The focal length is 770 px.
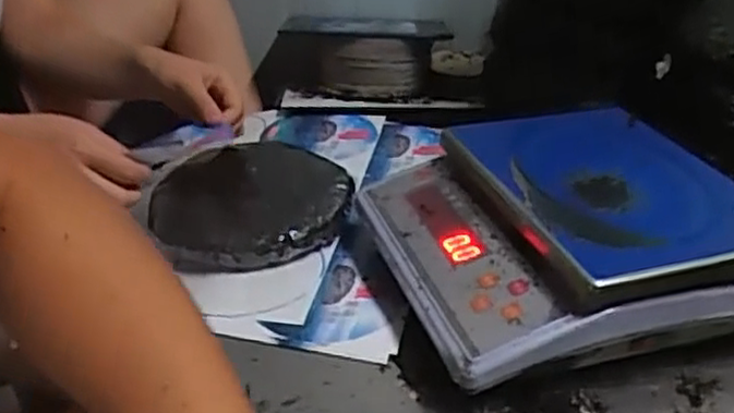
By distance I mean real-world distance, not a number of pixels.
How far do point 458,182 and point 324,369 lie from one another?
0.685 ft

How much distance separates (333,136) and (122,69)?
0.260 m

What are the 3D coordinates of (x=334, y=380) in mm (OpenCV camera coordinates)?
(-25, 135, 606)

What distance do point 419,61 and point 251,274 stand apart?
1.412 feet

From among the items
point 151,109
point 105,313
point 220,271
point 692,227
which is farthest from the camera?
point 151,109

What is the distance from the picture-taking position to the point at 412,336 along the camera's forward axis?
63.3 cm

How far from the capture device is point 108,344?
1.143 ft

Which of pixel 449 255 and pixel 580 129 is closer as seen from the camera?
pixel 449 255

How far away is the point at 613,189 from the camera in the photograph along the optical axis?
0.646 meters

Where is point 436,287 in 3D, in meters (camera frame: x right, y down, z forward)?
(0.056, 0.065, 0.620)

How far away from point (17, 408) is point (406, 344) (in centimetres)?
75.4

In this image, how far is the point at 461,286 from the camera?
0.604m

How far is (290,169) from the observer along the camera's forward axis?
2.673 feet

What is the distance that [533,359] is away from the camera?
1.794ft

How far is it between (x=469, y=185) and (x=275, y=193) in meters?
0.207

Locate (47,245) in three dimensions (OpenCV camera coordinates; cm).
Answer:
(-14.4, 1.7, 35.5)

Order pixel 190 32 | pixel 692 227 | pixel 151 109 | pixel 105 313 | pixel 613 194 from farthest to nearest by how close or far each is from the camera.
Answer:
1. pixel 190 32
2. pixel 151 109
3. pixel 613 194
4. pixel 692 227
5. pixel 105 313

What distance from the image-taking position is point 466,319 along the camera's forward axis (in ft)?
1.899

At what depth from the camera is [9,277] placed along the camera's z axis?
0.363 metres

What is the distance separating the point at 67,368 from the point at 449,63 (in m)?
0.790

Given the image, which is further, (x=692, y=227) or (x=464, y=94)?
(x=464, y=94)

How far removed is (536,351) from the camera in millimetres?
547
